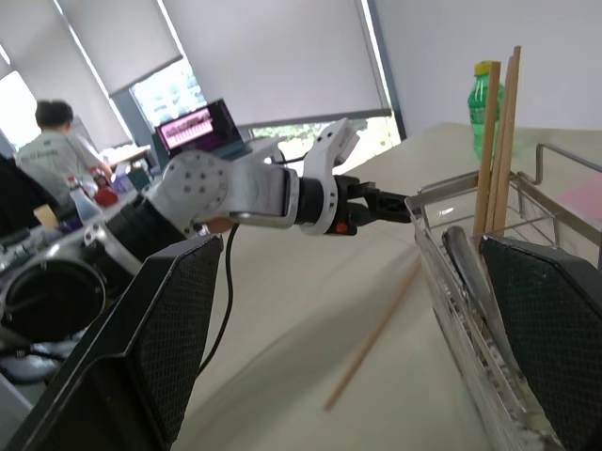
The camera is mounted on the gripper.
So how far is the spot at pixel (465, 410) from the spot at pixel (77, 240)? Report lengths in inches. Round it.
They're about 13 inches apart.
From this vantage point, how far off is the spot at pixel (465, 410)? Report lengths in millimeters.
I'd estimate 281 millimeters.
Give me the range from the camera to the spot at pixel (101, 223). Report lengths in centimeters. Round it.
The spot at pixel (101, 223) sits about 30 centimeters away.
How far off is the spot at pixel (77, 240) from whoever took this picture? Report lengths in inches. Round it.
Its depth is about 12 inches.
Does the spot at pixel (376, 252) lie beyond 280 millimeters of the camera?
yes
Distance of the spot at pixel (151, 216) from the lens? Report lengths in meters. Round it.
Approximately 0.30 meters.
